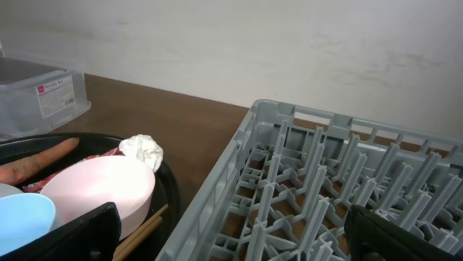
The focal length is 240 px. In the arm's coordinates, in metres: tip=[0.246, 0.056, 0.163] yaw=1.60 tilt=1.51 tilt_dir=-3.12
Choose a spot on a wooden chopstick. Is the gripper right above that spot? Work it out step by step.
Wooden chopstick: pixel (132, 241)
Where the gripper would land: below the picture
Gap right in the picture ≈ -0.090 m
Gap up in the picture ≈ 0.097 m
Picture right, in the arm's axes = (cos(yaw), sin(yaw)) = (cos(1.60), sin(1.60)) = (-0.029, 1.000)
Picture up, in the arm's axes = (-sin(yaw), cos(yaw)) = (-1.000, -0.029)
Move = gap right * picture right + gap up * picture up = -0.090 * (-0.029, 1.000) + 0.097 * (-1.000, -0.029) = (-0.094, -0.093) m
New position = tip + move = (0.246, 0.056) + (-0.094, -0.093) = (0.152, -0.037) m
Distance to move = sqrt((-0.094)^2 + (-0.093)^2) = 0.132 m
Lined up (within 0.02 m)? 0.132 >= 0.02, so no
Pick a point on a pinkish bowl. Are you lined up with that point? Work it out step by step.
Pinkish bowl: pixel (110, 178)
Where the gripper would land: below the picture
Gap right in the picture ≈ -0.149 m
Gap up in the picture ≈ 0.178 m
Picture right, in the arm's axes = (cos(yaw), sin(yaw)) = (cos(1.60), sin(1.60)) = (-0.029, 1.000)
Picture up, in the arm's axes = (-sin(yaw), cos(yaw)) = (-1.000, -0.029)
Move = gap right * picture right + gap up * picture up = -0.149 * (-0.029, 1.000) + 0.178 * (-1.000, -0.029) = (-0.174, -0.154) m
New position = tip + move = (0.246, 0.056) + (-0.174, -0.154) = (0.072, -0.098) m
Distance to move = sqrt((-0.174)^2 + (-0.154)^2) = 0.232 m
Lined up (within 0.02 m)? 0.232 >= 0.02, so no
